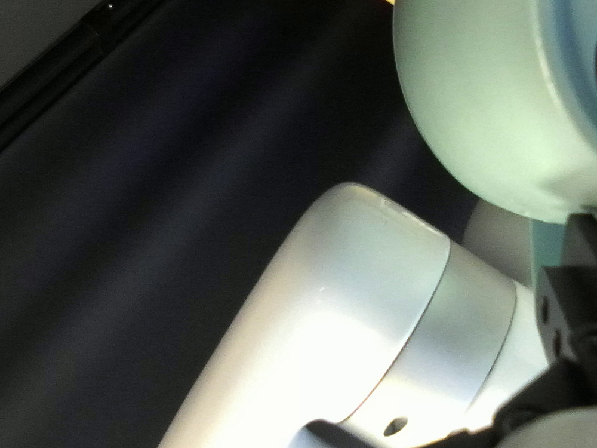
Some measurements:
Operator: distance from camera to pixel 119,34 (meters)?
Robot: 0.688 m
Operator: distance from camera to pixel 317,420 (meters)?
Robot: 0.285 m
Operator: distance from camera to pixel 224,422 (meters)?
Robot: 0.265 m
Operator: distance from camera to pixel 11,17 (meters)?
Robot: 0.567 m
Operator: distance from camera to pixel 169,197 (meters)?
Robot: 0.629 m
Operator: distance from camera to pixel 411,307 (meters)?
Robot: 0.251 m
